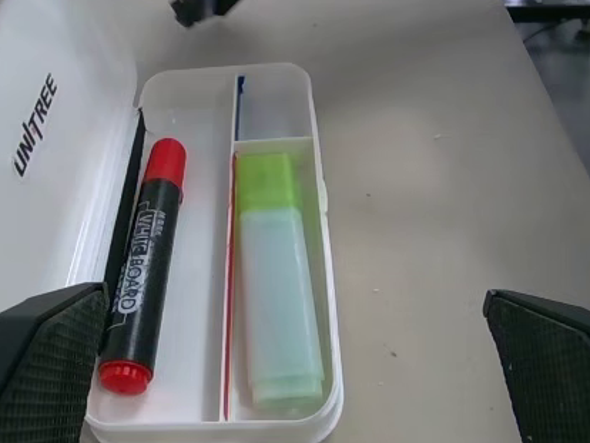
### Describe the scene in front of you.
An open white pencil case with divided compartments sits on a pale, slightly speckled surface. A whiteboard marker lies in the left compartment and a highlighter lies in the right one. Your dark, textured gripper fingers show at the left and right edges of the view.

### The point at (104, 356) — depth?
175 mm

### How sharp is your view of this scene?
Slightly soft, but mostly clear

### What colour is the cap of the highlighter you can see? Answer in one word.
Green

